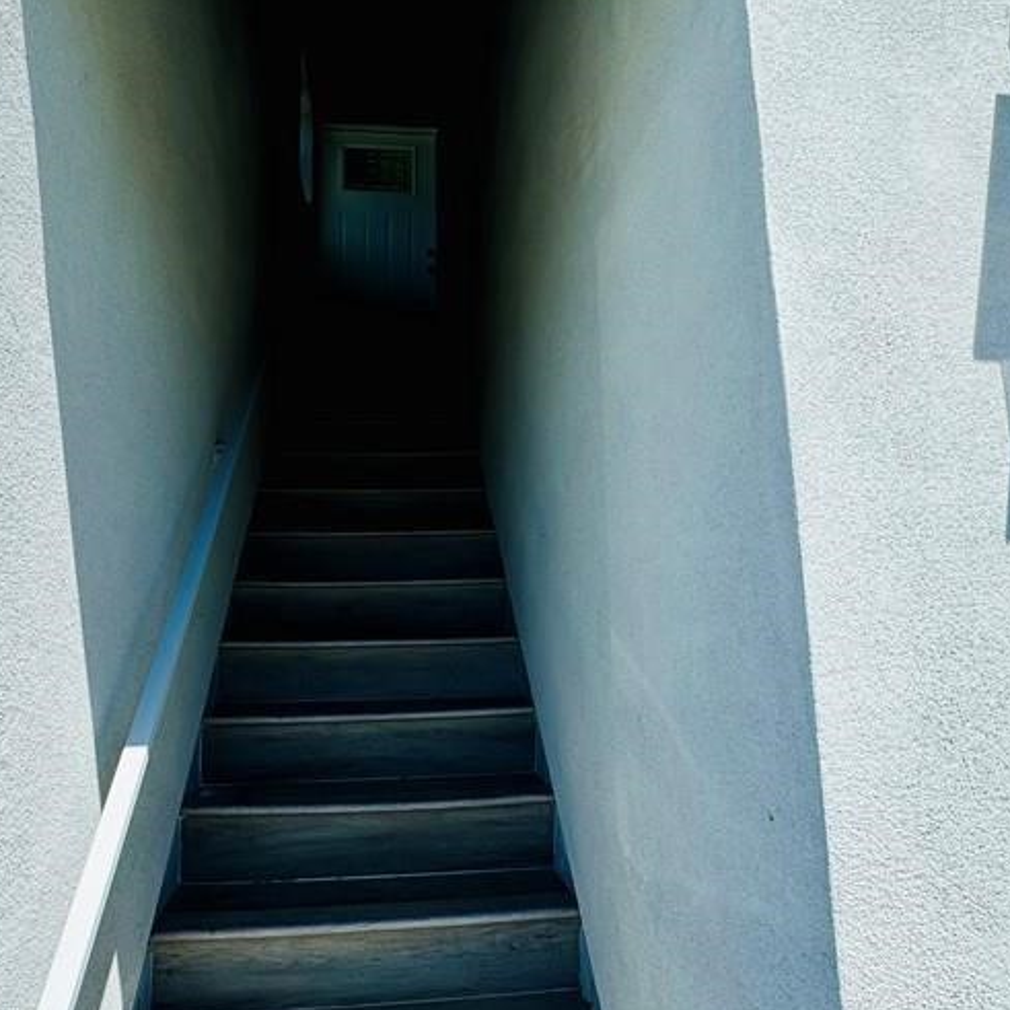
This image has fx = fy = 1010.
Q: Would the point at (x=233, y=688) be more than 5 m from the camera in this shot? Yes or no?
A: no
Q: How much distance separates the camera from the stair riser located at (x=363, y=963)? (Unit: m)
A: about 1.94 m
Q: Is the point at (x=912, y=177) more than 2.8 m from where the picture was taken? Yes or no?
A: no
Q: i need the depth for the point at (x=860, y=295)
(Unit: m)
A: about 1.22 m
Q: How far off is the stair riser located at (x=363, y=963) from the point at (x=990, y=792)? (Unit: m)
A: about 1.29 m
